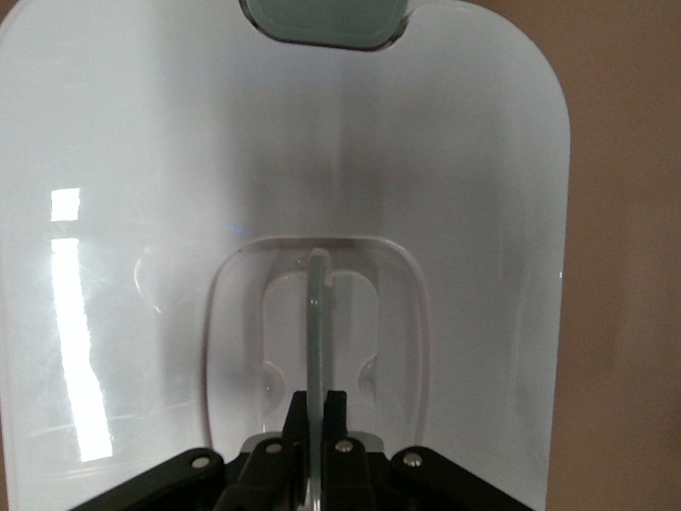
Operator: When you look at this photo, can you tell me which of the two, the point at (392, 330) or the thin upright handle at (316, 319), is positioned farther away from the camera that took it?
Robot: point at (392, 330)
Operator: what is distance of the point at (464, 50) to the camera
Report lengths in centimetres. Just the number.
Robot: 22.2
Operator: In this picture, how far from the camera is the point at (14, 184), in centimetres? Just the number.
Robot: 17.8
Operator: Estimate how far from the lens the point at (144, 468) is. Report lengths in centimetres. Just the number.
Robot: 20.3
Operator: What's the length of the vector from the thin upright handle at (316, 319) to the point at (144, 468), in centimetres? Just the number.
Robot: 11.6
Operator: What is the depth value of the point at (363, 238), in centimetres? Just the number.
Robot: 22.6
